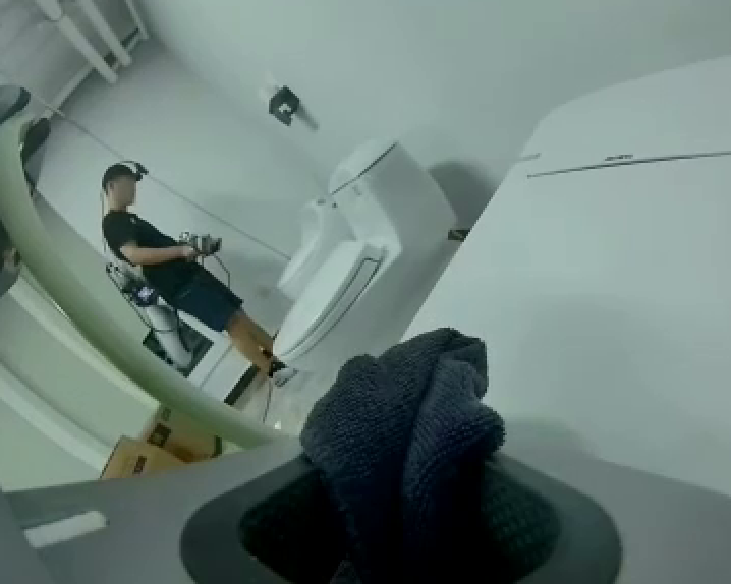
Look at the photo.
Depth reading at the spot at (414, 192)?
=> roughly 84.4 cm
what depth is the spot at (501, 45) at
=> roughly 47.9 cm
Distance of the dark blue cloth at (398, 430) from camera < 10 cm?
=> yes
Say the depth of the spot at (222, 165).
=> roughly 225.6 cm
What distance is there between the dark blue cloth at (398, 430) and the spot at (222, 165)?
=> roughly 267.3 cm
The spot at (131, 412) vs the spot at (306, 206): is the first one nearer the camera?
=> no
Let me know the depth of the spot at (560, 196).
=> roughly 29.6 cm
How far back from the lens is the spot at (613, 314)?
=> roughly 17.7 cm
